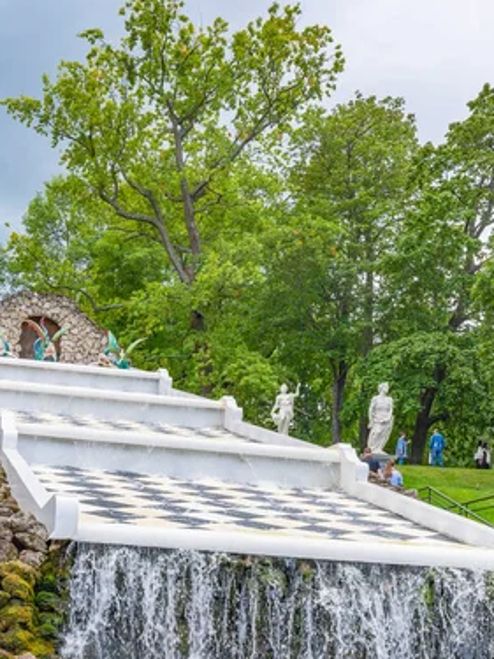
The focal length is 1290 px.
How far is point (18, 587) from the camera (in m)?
10.594
